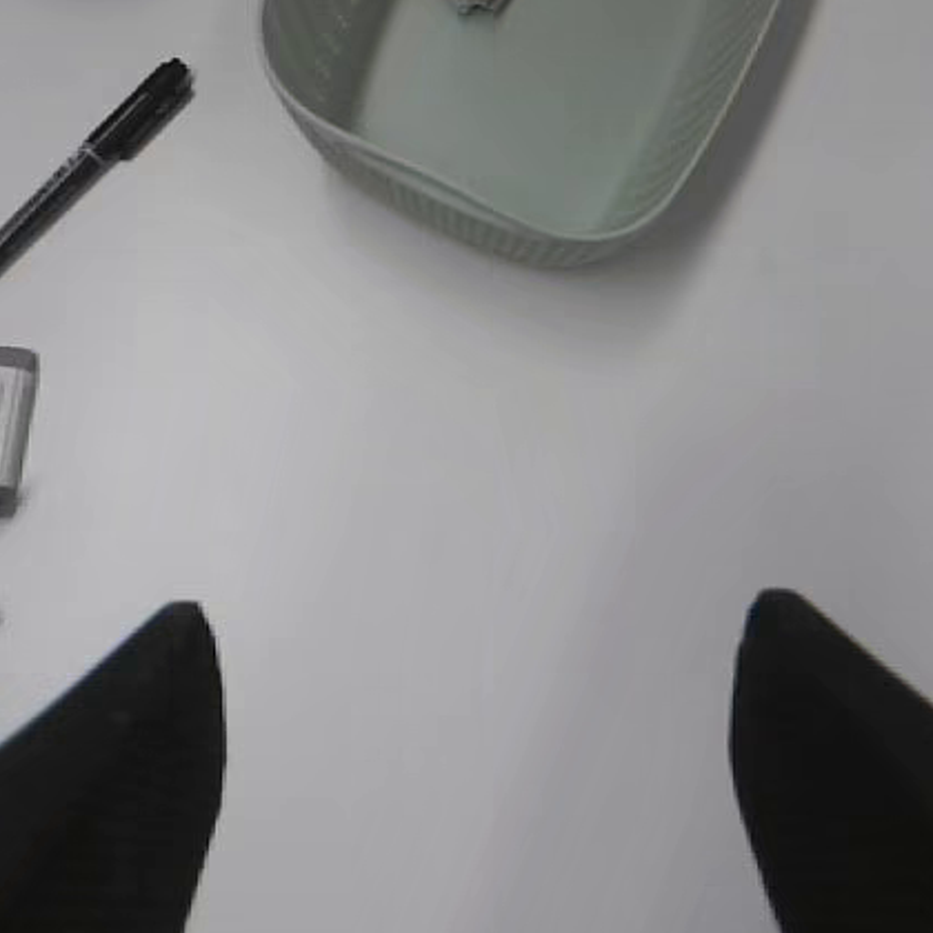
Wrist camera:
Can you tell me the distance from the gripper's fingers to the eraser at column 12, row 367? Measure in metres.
0.340 metres
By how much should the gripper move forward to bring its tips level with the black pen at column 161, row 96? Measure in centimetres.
34.1 centimetres
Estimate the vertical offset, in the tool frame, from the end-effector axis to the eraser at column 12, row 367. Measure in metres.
down: 0.065 metres
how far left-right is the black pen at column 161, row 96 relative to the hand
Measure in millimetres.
left: 118 millimetres
